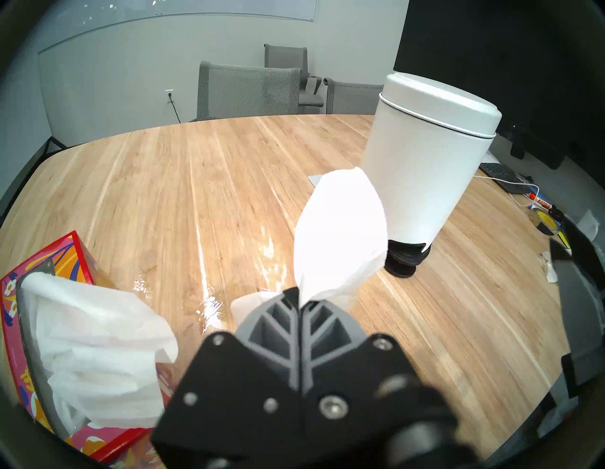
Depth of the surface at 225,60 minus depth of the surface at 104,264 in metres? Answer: 1.721
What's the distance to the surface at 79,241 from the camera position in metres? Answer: 0.207
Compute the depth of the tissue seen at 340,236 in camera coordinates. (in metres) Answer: 0.120
